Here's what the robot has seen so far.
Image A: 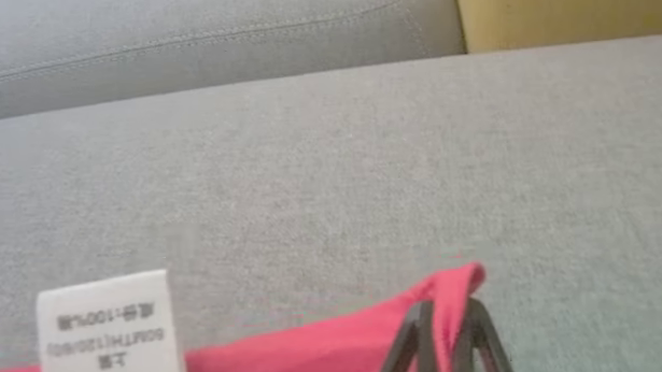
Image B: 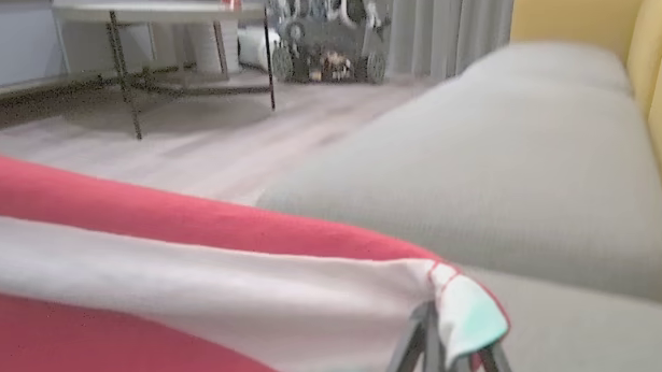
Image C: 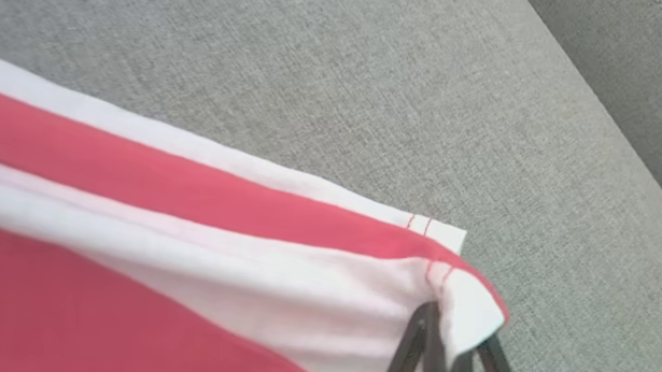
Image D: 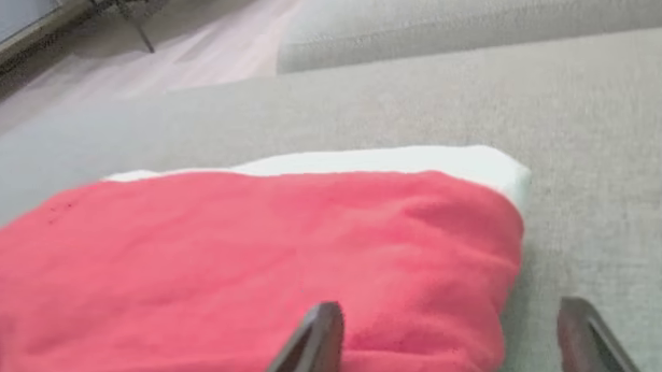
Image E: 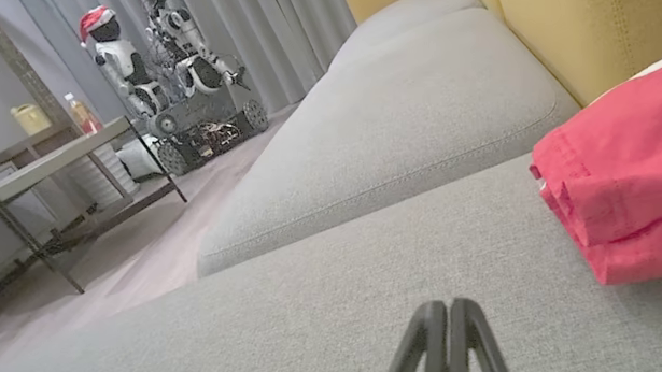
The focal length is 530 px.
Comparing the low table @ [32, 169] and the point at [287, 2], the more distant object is the point at [287, 2].
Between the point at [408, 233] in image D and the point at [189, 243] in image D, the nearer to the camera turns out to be the point at [408, 233] in image D.
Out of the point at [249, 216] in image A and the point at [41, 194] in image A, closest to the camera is the point at [249, 216] in image A.
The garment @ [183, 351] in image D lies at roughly 127 mm from the camera.
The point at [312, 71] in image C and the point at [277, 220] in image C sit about 65 mm from each other.
